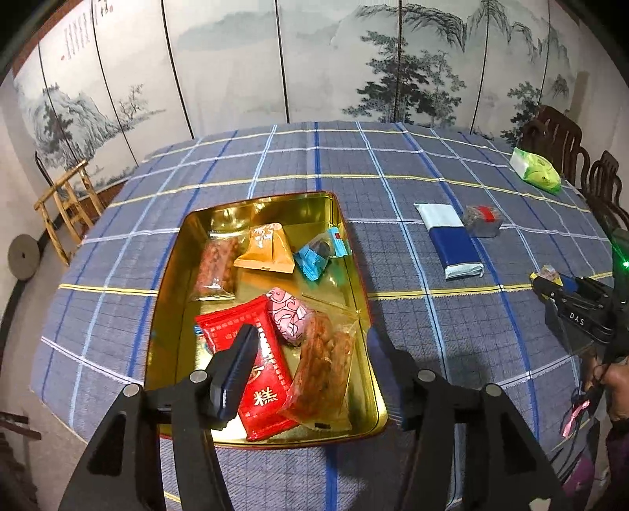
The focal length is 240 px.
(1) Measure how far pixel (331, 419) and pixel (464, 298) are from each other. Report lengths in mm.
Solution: I'd say 182 millimetres.
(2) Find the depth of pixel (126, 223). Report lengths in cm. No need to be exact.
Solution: 34 centimetres.
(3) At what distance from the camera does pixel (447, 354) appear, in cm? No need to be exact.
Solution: That's 19 centimetres.
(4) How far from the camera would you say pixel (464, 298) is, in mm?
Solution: It's roughly 221 millimetres from the lens.
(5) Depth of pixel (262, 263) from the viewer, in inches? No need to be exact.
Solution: Looks like 9 inches.
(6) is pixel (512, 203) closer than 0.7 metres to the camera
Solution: yep
